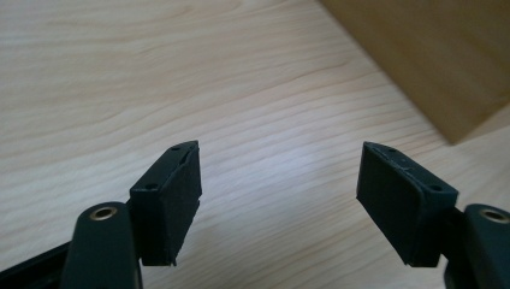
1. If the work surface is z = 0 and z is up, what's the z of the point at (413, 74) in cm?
1.6 cm
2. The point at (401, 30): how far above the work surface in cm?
3.1 cm
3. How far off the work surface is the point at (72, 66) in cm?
0.0 cm
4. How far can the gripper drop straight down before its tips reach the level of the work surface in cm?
2.4 cm
